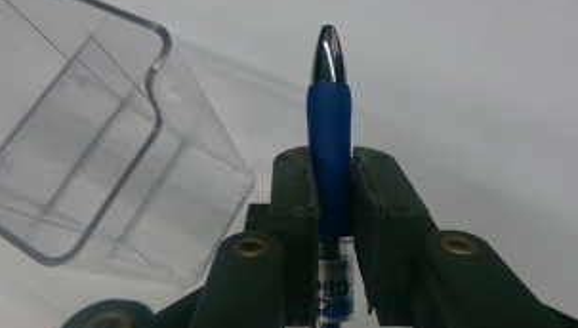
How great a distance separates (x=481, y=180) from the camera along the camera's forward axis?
17.3 centimetres

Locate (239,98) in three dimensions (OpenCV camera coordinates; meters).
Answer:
(-0.024, -0.032, 0.203)

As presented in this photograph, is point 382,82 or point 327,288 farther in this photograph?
point 382,82

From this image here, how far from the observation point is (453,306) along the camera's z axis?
0.055 m

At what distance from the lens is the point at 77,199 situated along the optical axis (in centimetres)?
19.8

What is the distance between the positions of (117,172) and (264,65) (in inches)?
3.47

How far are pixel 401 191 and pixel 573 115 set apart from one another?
14.6 cm

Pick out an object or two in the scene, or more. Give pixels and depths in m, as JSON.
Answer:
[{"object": "box", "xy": [54, 149], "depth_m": 0.210}, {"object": "blue pen", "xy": [329, 134], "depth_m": 0.087}]

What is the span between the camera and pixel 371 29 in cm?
20.7

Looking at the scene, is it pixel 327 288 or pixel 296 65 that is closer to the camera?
pixel 327 288

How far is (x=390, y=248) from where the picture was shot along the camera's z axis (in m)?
0.072

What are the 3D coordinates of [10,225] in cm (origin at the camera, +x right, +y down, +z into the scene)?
(-13.2, 2.9, 19.8)

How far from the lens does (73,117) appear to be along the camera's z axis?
215 millimetres

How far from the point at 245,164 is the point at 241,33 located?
74 mm

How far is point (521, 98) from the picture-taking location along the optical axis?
183mm

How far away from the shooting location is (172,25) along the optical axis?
22.6 centimetres

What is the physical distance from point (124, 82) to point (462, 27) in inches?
6.83

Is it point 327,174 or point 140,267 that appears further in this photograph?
point 140,267
